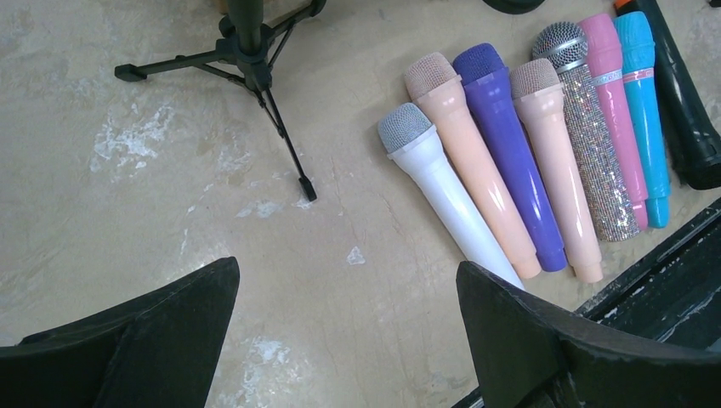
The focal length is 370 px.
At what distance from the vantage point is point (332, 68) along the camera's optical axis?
340 millimetres

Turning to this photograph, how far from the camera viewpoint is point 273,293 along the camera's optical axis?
0.321m

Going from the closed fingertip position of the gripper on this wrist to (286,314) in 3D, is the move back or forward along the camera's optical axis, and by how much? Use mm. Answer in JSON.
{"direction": "forward", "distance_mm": 175}

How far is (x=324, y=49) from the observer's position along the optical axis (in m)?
0.339

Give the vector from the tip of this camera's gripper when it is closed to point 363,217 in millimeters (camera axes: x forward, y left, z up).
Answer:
(195, -6, 14)

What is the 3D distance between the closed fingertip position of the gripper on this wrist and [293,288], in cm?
19.2

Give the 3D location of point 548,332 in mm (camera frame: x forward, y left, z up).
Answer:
(77, -39, -27)

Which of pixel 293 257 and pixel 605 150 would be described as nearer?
pixel 293 257

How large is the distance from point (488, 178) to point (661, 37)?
27.2cm

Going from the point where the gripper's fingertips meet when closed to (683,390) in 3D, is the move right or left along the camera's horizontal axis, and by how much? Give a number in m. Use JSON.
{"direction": "right", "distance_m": 0.049}

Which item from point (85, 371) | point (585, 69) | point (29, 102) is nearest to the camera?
point (85, 371)

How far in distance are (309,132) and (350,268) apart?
0.425 feet

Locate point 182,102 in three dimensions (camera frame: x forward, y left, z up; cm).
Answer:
(30.7, 15.4, 8.7)

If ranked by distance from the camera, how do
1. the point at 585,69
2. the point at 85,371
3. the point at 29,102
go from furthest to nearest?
the point at 585,69, the point at 29,102, the point at 85,371

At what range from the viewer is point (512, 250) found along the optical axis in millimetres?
347

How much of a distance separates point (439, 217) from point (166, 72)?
266 millimetres

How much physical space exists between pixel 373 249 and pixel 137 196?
0.205 metres

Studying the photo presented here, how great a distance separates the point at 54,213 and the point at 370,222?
9.99 inches

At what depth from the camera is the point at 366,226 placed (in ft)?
1.128

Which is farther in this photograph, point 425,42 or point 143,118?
point 425,42

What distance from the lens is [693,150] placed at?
40.8 cm

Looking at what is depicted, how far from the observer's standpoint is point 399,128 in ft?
1.011

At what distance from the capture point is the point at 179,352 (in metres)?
0.099

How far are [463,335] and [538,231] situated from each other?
126 mm

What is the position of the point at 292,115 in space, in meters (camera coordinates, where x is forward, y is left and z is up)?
(0.330, 0.066, 0.081)

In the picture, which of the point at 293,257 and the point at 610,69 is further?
the point at 610,69

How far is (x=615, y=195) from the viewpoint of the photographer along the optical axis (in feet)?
1.210
